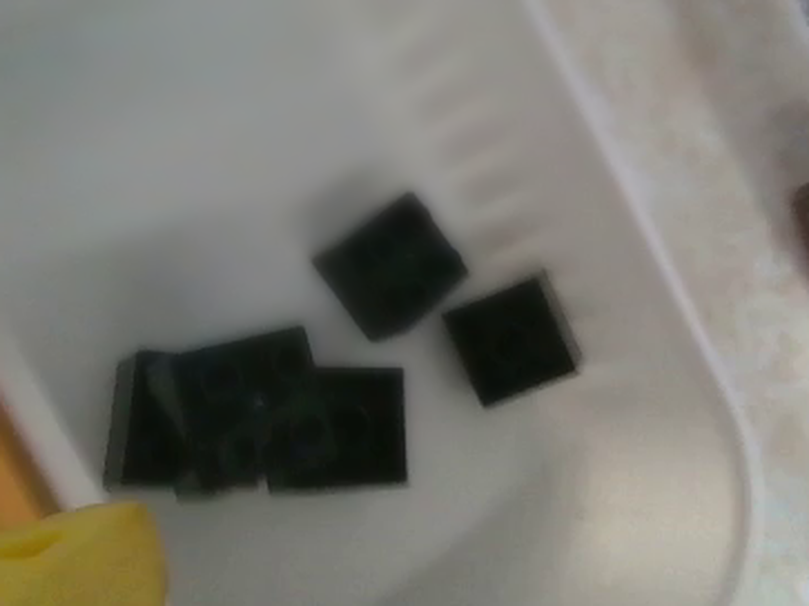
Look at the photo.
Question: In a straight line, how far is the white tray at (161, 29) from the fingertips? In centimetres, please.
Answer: 20.4

